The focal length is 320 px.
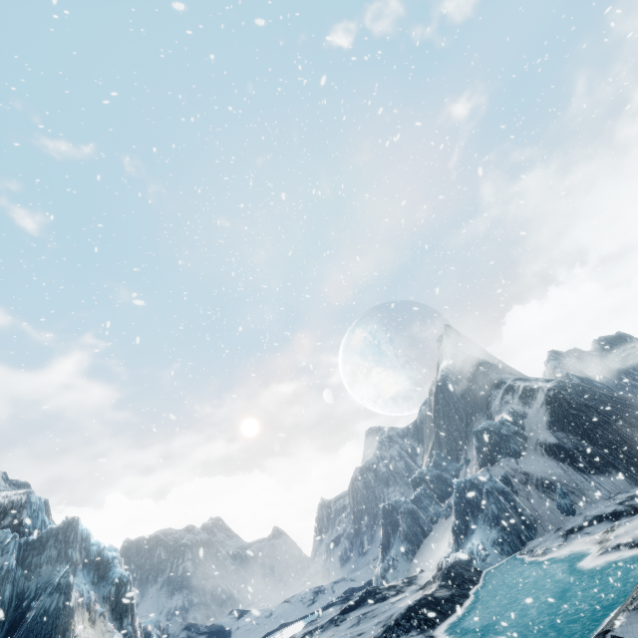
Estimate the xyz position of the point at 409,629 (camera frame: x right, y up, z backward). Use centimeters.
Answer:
(440, -1513, -1555)

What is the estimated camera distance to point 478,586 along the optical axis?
1944 cm

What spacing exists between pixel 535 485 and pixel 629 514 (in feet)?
36.4

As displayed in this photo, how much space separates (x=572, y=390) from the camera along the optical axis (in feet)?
113

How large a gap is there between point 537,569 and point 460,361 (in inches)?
1755

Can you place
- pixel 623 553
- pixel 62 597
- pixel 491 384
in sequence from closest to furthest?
pixel 623 553
pixel 62 597
pixel 491 384

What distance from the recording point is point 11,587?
22125 millimetres

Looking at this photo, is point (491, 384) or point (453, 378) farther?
point (453, 378)

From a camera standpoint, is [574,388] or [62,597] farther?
[574,388]

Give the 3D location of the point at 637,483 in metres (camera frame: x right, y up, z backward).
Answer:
(24.77, -12.83, -24.81)

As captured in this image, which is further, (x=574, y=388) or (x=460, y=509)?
(x=574, y=388)

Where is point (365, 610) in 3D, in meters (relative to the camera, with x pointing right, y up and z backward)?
(3.53, -22.18, -24.27)

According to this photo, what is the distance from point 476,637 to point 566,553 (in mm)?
9296

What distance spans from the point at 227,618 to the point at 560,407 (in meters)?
59.7

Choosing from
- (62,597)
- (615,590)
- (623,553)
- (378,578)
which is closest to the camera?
(615,590)

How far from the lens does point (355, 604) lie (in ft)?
85.4

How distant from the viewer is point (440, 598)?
58.2 ft

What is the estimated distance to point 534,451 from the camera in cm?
3241

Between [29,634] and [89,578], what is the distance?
658cm

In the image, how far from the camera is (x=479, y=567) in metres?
23.1

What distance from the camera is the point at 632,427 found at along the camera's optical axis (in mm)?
28609

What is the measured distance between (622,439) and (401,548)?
24846 mm

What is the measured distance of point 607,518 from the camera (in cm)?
1923
